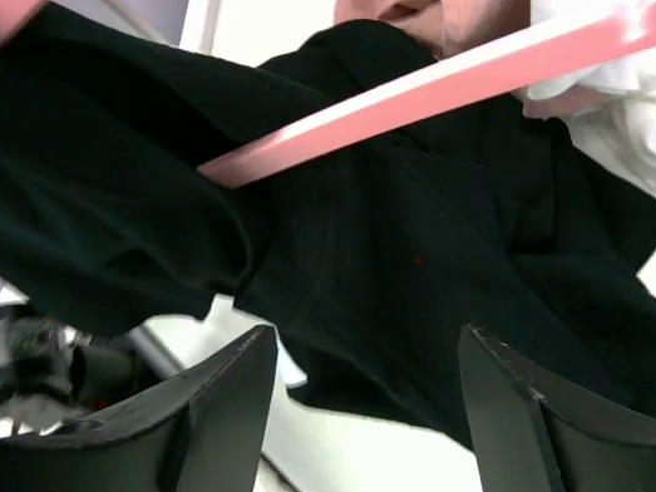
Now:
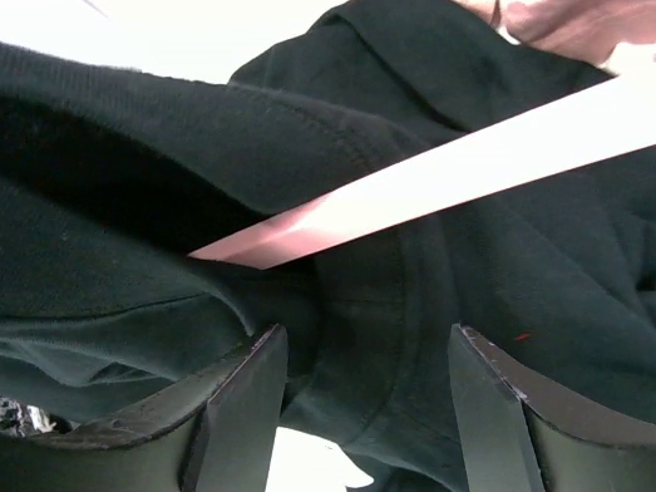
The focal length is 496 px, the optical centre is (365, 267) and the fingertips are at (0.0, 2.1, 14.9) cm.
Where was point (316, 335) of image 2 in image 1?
[268, 237]
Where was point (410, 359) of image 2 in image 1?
[329, 259]
